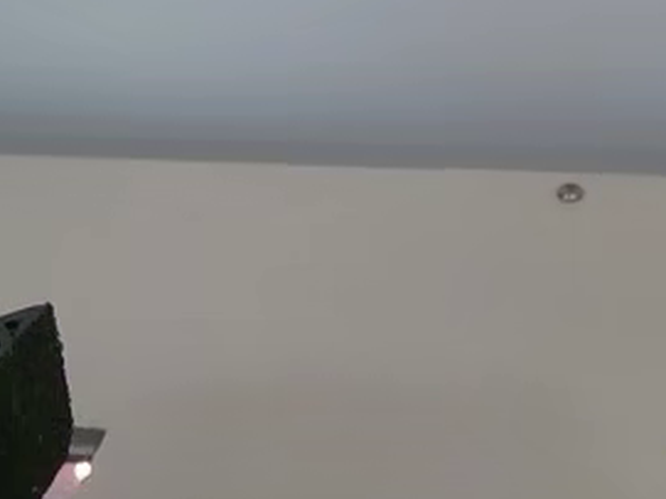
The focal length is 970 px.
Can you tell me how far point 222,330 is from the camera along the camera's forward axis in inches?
18.61

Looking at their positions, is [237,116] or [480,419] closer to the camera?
[480,419]

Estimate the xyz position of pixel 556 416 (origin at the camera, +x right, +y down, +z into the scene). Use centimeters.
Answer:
(9.5, 7.1, 39.9)

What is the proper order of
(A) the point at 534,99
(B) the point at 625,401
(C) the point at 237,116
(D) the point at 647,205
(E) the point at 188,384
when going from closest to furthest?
1. (B) the point at 625,401
2. (E) the point at 188,384
3. (D) the point at 647,205
4. (A) the point at 534,99
5. (C) the point at 237,116

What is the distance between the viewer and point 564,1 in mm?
523

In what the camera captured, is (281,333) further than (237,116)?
No

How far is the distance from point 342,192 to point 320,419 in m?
0.161

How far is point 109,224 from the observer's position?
1.808 ft

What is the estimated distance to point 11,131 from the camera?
0.675m

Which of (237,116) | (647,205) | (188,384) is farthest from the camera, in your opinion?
(237,116)

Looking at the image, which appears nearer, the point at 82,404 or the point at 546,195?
the point at 82,404

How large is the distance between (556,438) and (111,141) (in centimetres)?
38.5

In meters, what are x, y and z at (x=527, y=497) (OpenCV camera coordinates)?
(0.077, 0.099, 0.372)

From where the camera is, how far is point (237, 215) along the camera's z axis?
0.542 metres

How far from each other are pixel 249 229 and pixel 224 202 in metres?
0.030

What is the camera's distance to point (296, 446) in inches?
16.19

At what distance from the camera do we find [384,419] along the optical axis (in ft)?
1.359

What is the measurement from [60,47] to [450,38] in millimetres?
245

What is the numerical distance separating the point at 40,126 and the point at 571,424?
0.425m

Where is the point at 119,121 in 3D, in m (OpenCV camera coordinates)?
(-0.135, -0.080, 0.648)

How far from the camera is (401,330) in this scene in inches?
17.84

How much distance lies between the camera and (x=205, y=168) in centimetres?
58.2

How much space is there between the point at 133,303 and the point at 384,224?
13.4cm
